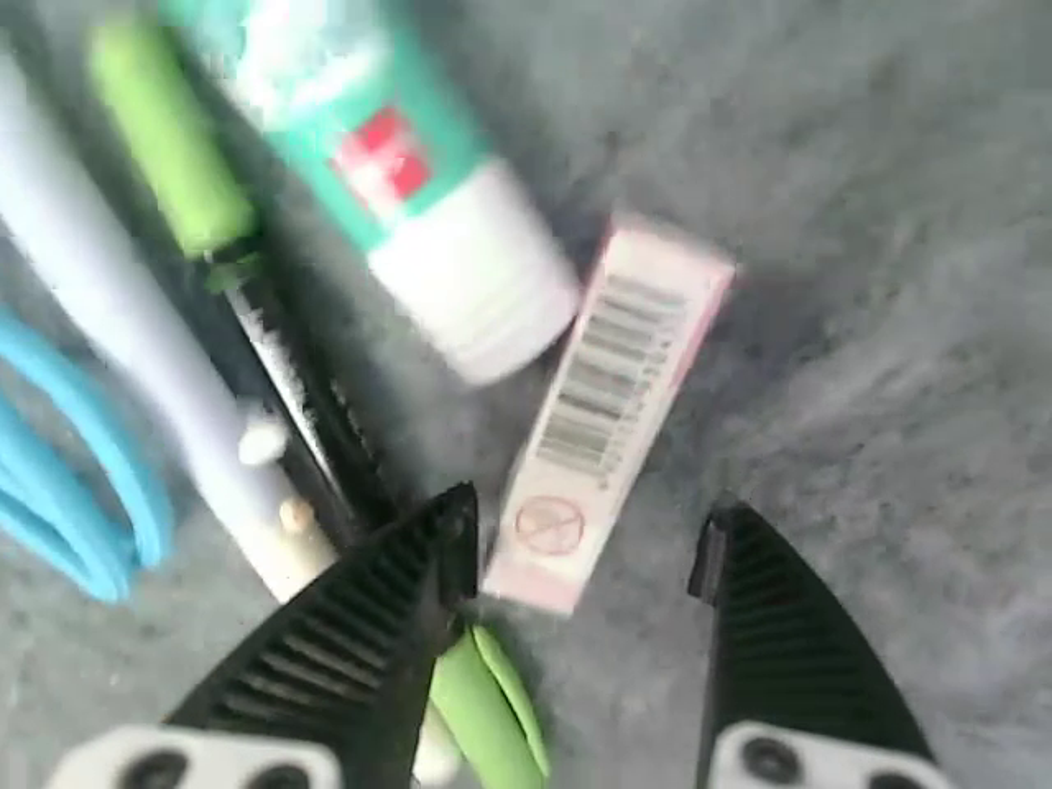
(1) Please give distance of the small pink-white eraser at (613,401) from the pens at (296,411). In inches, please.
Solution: Best guess: 2 inches.
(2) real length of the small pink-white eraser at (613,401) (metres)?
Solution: Roughly 0.06 metres at its longest.
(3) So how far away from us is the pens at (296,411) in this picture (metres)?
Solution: Maybe 0.11 metres.
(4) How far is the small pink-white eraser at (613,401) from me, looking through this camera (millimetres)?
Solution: The small pink-white eraser at (613,401) sits about 100 millimetres away.
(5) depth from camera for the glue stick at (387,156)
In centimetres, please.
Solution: The camera is 8 centimetres from the glue stick at (387,156).
